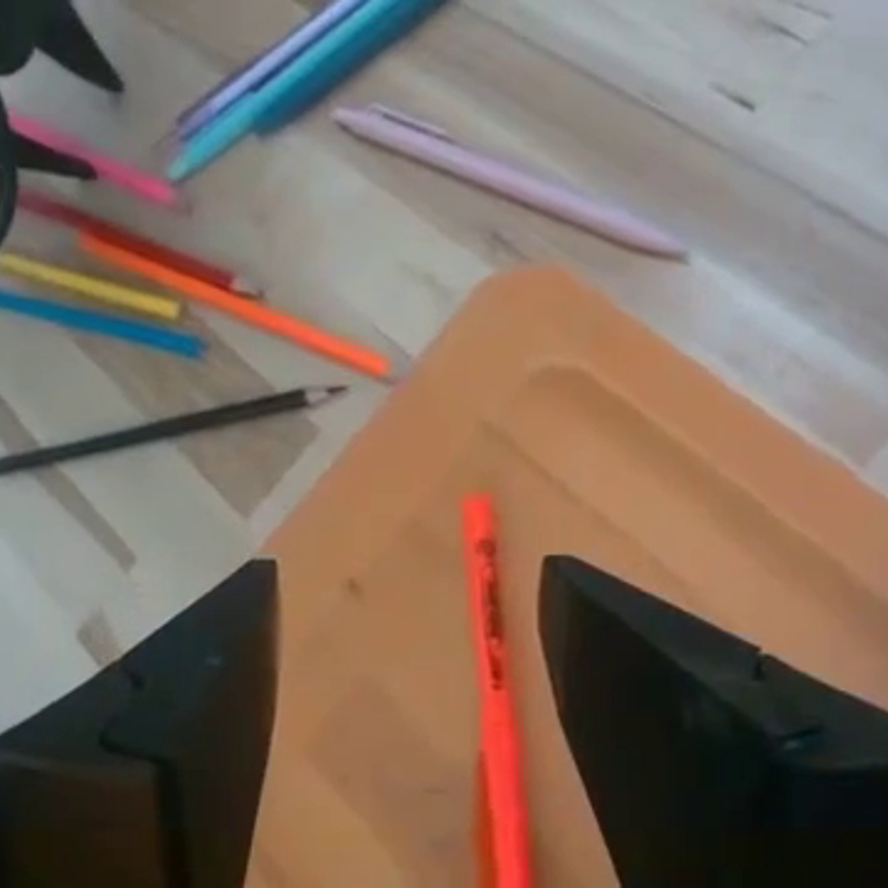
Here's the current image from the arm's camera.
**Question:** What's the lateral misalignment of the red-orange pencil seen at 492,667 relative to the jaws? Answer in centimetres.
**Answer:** 4.3 to the right

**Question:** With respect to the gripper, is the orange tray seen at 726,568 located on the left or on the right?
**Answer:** right

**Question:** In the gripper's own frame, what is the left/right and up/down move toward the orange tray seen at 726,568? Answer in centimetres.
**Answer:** 11.2 to the right, then 6.7 down

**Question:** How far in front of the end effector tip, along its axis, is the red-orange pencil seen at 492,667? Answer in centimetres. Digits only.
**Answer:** 13.0

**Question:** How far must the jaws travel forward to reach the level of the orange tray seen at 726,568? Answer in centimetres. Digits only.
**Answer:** 12.5

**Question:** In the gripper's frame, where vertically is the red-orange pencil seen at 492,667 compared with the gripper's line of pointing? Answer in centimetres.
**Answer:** 10.7 down

